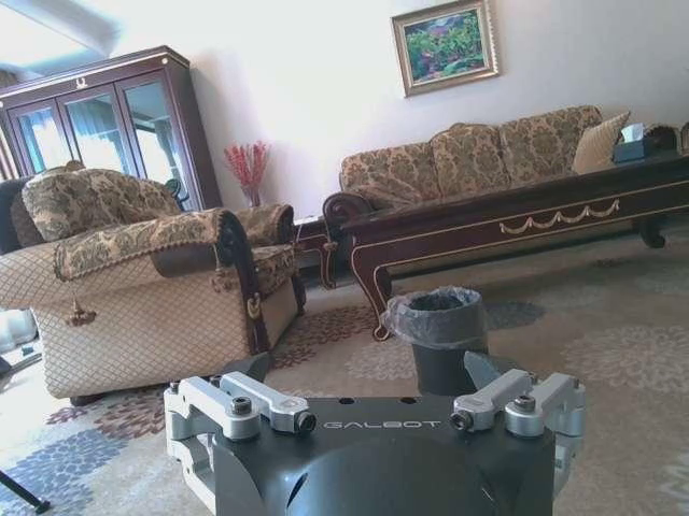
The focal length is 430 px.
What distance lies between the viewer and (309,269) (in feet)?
11.87

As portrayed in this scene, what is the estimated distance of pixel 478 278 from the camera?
94.82 inches

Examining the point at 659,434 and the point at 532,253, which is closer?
the point at 659,434

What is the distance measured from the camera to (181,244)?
1382mm

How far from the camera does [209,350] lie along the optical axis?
5.119 ft

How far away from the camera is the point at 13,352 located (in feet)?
8.67

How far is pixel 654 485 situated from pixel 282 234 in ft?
6.07

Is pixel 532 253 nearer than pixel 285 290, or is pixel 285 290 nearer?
pixel 285 290

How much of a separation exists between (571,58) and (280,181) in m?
2.54

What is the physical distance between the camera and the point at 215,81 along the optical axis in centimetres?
358.1

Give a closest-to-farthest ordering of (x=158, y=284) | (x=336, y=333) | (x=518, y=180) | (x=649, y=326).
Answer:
(x=649, y=326) → (x=158, y=284) → (x=336, y=333) → (x=518, y=180)

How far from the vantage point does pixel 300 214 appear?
3.66 meters

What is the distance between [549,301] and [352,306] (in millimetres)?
1009

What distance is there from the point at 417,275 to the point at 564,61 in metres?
2.17

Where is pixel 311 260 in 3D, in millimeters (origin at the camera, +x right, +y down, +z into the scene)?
(-299, -22, 3602)

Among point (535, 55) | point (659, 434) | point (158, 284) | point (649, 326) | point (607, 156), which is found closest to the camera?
point (659, 434)

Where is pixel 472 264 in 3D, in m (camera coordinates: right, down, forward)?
(0.824, 0.011, 2.795)

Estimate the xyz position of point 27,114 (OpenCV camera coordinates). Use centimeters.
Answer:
(-258.6, -120.6, 339.2)

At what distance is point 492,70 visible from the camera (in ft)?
11.10

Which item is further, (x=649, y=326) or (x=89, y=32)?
(x=89, y=32)

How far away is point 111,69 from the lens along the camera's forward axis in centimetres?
322.2

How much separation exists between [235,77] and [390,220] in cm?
263.4

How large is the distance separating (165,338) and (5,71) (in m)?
3.54
